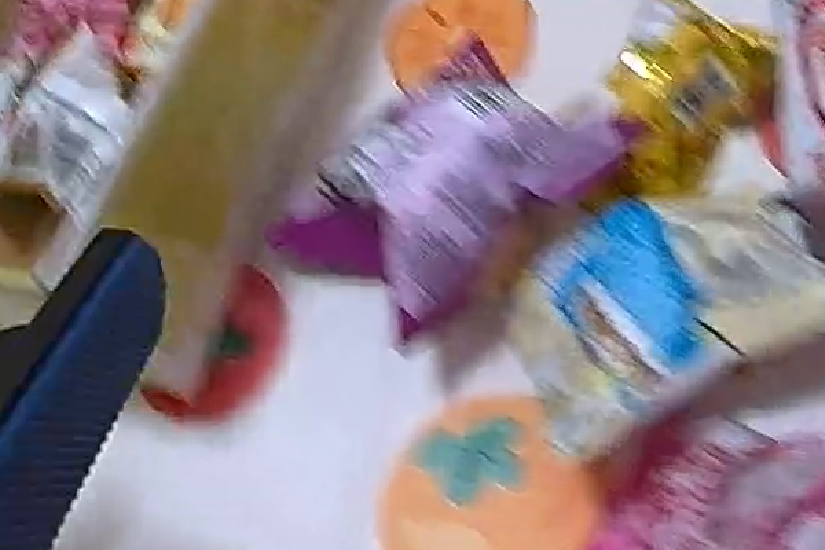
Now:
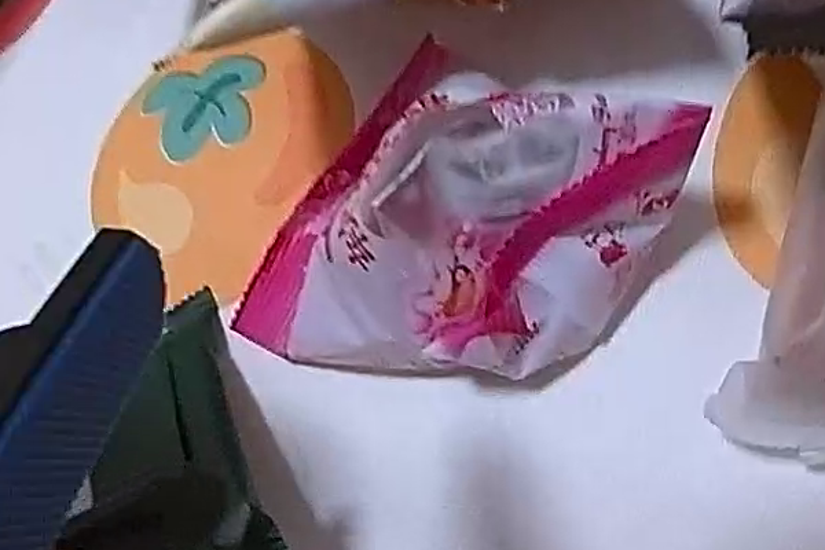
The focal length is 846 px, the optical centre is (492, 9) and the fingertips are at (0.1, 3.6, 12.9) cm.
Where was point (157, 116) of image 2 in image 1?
[432, 471]
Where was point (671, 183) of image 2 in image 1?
out of view
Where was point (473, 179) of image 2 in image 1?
[764, 498]
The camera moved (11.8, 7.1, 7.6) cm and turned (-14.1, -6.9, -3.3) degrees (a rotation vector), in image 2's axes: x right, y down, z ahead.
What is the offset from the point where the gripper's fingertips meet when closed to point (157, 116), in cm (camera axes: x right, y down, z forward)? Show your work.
In image 1: (432, 471)
Lens distortion: large, but it has little effect on this depth
Corrected for the turn = (432, 471) rotated by (14.1, 6.9, 3.3) degrees = (517, 227)
Shift in x = 517 - 157 = 360 px
Pixels from centre = 517 - 492 = 25 px
Depth = (focal length · move right - pixels from centre · move ahead) / shift = (846 · 11.8 - 25 · 7.6) / 360 = (9982.8 - 190) / 360 = 9792.8 / 360 = 27.2 cm
Right of the camera ≈ -11.5 cm
Down from the camera ≈ 3.7 cm
Offset = (right, down, depth) - fingertips = (-11.5, 3.7, 27.2) - (0.1, 3.6, 12.9) = (-11.6, 0.1, 14.3) cm
Between the fingers? no
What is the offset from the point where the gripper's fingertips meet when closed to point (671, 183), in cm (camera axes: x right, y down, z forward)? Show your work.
In image 1: out of view, so can't triangulate
Depth ≈ 18.6 cm
Right of the camera ≈ 4.1 cm
Down from the camera ≈ 4.0 cm
Offset = (right, down, depth) - fingertips = (4.1, 4.0, 18.6) - (0.1, 3.6, 12.9) = (4.0, 0.4, 5.7) cm
Between the fingers? no
